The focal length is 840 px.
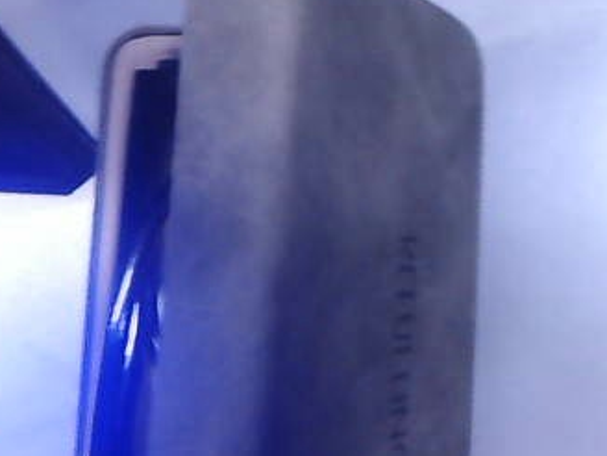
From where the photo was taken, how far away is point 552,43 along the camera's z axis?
0.559ft

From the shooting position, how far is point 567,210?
17.0cm

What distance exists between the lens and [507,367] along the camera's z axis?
173 millimetres

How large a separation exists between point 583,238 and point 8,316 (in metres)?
0.13

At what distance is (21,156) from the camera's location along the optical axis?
0.531 feet

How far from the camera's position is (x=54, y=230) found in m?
0.20

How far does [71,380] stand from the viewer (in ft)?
0.65

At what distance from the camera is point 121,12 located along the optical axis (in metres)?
0.20

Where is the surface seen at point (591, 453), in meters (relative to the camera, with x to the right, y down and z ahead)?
(0.058, 0.045, 0.168)

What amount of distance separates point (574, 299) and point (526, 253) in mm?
13

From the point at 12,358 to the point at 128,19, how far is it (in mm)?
80

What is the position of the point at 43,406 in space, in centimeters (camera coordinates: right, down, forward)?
(-5.7, 3.9, 19.8)

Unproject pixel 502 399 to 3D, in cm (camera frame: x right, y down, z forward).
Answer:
(4.1, 3.5, 17.3)

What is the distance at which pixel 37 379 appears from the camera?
19.9 centimetres

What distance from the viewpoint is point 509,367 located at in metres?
0.17
